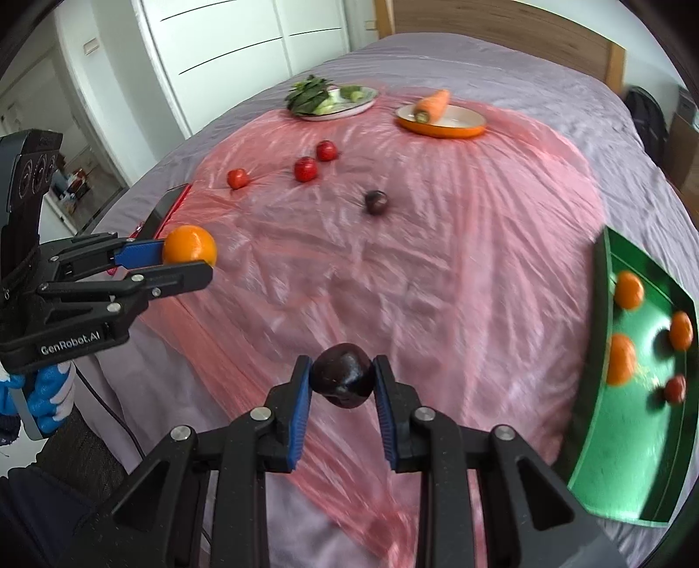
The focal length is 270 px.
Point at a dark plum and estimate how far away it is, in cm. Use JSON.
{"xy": [343, 379], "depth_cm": 10.3}
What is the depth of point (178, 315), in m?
0.244
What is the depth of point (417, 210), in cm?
26.5
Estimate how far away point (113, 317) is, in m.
0.082
